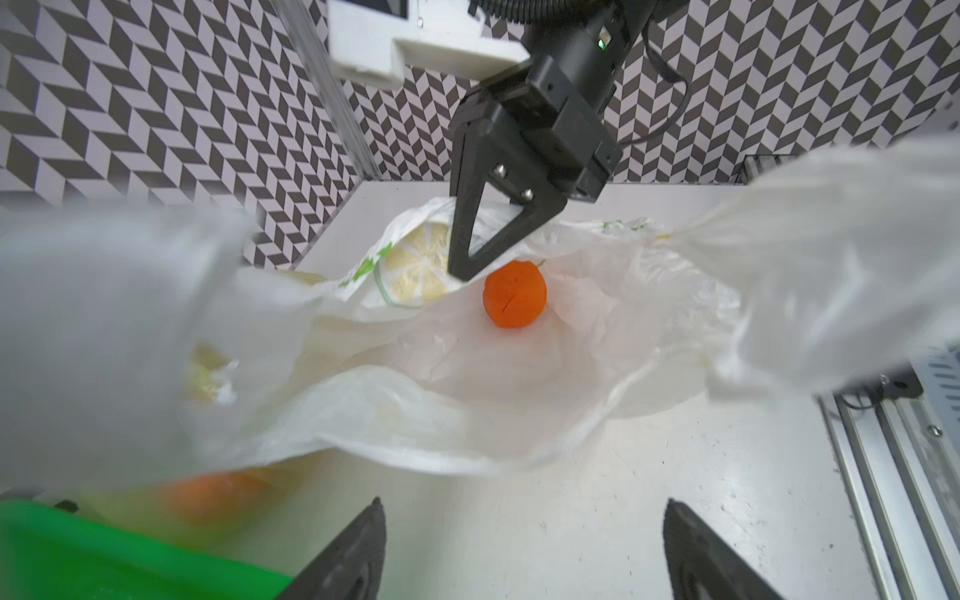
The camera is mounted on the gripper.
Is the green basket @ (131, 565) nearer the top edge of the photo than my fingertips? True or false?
false
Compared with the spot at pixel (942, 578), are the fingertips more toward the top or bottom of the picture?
top
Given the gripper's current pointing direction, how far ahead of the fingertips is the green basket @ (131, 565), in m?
0.073
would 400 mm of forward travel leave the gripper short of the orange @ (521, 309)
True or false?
false
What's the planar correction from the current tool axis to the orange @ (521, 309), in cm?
1.8 right, then 7.2 down
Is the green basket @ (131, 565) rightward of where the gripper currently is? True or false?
false
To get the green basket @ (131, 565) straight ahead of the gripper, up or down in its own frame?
down
